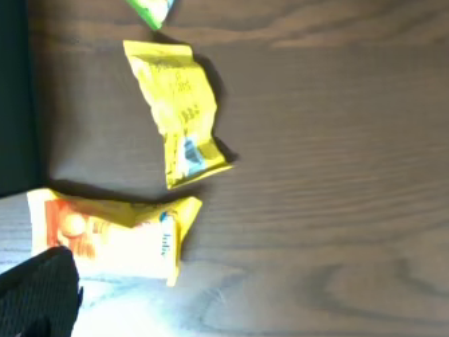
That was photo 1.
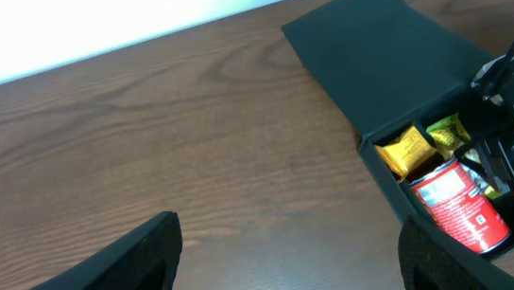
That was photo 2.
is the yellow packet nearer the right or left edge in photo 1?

left

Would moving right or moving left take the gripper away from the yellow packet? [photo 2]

left

